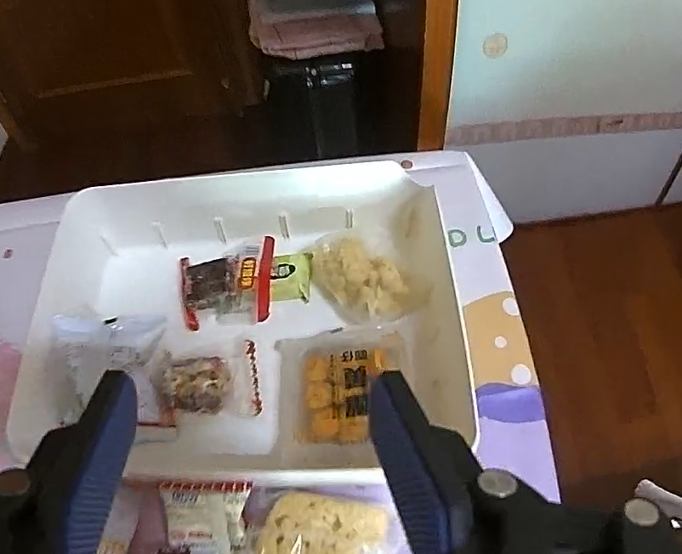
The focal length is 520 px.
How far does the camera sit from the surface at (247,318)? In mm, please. 446mm
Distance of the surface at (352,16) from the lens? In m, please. 1.04m
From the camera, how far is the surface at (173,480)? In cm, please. 33cm
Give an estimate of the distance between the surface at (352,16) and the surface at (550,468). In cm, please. 100cm
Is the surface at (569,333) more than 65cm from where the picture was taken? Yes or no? yes
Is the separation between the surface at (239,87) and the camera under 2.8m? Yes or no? yes
